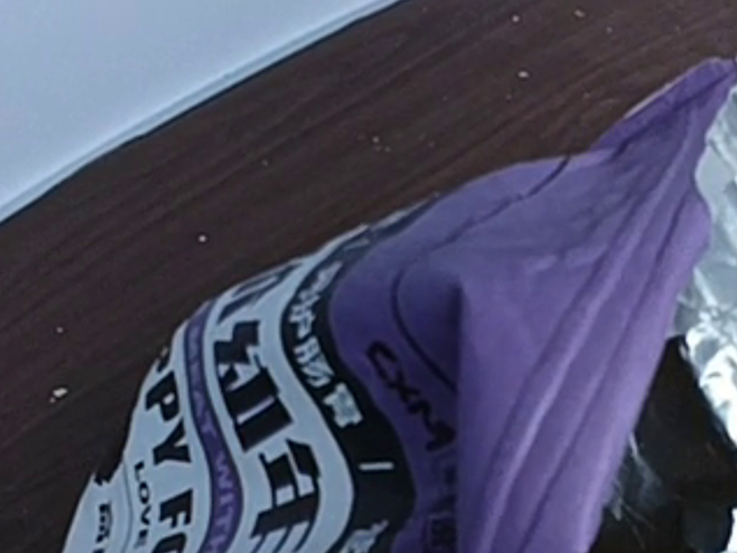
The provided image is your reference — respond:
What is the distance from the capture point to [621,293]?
9.9 centimetres

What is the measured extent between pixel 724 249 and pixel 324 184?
39.3cm

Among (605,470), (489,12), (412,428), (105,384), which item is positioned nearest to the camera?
(605,470)

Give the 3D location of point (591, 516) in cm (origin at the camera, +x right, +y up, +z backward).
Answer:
(2.5, -2.7, -8.2)

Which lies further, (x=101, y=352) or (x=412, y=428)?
(x=101, y=352)

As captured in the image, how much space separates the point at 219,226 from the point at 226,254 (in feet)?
0.089

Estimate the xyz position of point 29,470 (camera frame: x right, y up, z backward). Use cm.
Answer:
(-19.3, -10.8, -40.6)

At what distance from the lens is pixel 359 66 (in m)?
0.623

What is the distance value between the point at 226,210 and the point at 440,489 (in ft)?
1.439

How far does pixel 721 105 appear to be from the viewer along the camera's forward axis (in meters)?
0.150

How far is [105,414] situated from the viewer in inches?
16.81

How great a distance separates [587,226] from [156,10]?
53.7cm

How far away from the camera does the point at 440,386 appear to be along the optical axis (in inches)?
4.34

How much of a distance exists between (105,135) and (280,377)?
1.674 ft

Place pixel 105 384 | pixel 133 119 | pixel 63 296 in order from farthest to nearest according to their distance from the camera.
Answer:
pixel 133 119, pixel 63 296, pixel 105 384

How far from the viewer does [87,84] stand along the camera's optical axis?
1.864 feet

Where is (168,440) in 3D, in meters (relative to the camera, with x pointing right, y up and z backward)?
(-0.044, -0.035, -0.164)

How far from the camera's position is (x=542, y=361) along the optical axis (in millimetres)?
94

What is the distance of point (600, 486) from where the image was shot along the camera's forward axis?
0.273 ft

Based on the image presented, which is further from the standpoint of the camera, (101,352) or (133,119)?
(133,119)

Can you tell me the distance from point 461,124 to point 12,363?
35.2 cm

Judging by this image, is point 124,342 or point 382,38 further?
point 382,38

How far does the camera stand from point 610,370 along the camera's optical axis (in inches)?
3.59
